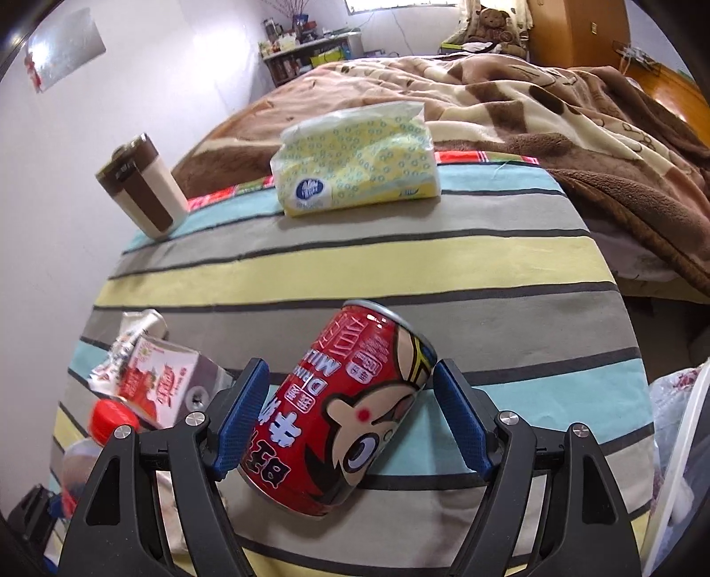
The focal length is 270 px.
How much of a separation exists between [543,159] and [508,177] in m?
0.19

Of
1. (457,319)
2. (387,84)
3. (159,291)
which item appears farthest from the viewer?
(387,84)

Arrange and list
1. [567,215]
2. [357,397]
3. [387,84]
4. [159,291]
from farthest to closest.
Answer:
[387,84] → [159,291] → [567,215] → [357,397]

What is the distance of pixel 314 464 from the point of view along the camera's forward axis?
3.11 inches

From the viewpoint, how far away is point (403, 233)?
0.19 metres

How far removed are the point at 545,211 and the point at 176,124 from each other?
1570 mm

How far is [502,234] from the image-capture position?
17.0cm

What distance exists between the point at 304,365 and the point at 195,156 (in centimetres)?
59.6

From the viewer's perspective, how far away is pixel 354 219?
8.36 inches

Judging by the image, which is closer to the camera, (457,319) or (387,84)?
(457,319)

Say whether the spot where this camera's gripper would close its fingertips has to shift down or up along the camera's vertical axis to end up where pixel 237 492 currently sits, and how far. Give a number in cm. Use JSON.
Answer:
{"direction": "down", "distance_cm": 7.3}

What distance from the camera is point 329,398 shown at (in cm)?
8.9

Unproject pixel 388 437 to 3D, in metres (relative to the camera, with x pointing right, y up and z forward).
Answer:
(0.015, -0.056, 0.096)

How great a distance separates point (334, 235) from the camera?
20.6cm

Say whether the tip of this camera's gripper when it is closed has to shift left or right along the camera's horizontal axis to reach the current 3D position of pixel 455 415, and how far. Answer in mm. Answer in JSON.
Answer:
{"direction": "right", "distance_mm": 38}

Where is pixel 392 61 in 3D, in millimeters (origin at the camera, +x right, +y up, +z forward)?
(187, 1005, 852)

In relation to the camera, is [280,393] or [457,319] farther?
[457,319]

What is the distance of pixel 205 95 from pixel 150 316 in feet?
5.47

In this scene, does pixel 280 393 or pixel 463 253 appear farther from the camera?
pixel 463 253

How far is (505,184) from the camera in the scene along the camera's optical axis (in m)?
0.20

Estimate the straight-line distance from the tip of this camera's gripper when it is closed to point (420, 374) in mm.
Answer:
39

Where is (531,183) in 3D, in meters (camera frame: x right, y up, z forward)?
(0.168, 0.102, 0.195)

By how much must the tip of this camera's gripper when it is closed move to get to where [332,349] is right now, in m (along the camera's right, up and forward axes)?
(-0.007, 0.016, -0.030)

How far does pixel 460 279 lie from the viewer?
0.16 meters

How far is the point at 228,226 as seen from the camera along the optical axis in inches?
10.19

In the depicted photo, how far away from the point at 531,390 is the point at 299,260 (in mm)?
174

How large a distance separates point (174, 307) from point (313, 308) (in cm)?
14.0
